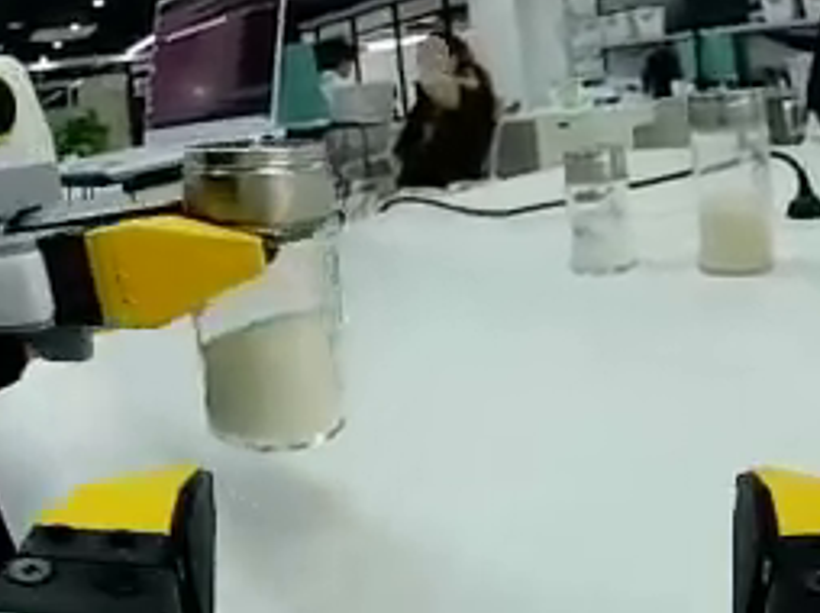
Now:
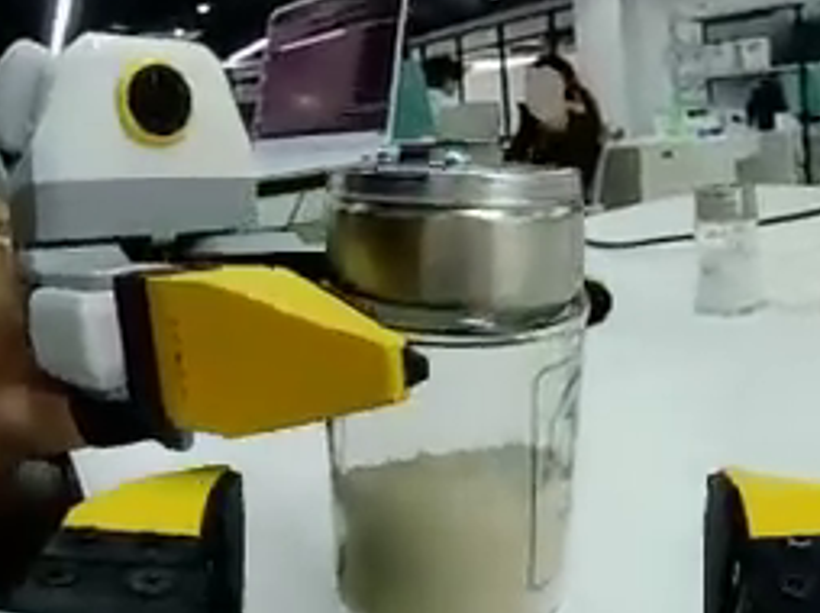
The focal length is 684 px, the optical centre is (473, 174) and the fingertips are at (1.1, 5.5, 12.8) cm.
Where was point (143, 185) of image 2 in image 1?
out of view
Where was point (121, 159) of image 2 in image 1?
out of view
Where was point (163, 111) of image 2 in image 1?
[1, 115]
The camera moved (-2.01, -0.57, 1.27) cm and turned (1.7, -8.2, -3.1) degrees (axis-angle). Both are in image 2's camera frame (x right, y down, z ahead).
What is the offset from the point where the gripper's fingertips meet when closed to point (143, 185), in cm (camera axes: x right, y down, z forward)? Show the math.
Same point in image 1: out of view, so can't triangulate
Estimated depth: about 18.0 cm
Right of the camera: about -9.4 cm
Down from the camera: about 0.3 cm
From the fingertips = (right, down, depth) - fingertips = (-9.4, 0.3, 18.0) - (1.1, 5.5, 12.8) = (-10.5, -5.2, 5.2) cm
Would closing now pinch that exact spot? no
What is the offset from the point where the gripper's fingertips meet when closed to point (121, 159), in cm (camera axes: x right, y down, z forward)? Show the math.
Same point in image 1: out of view, so can't triangulate
Estimated depth: about 17.6 cm
Right of the camera: about -10.0 cm
Down from the camera: about -0.4 cm
From the fingertips = (right, down, depth) - fingertips = (-10.0, -0.4, 17.6) - (1.1, 5.5, 12.8) = (-11.1, -5.9, 4.8) cm
Would closing now pinch that exact spot? no
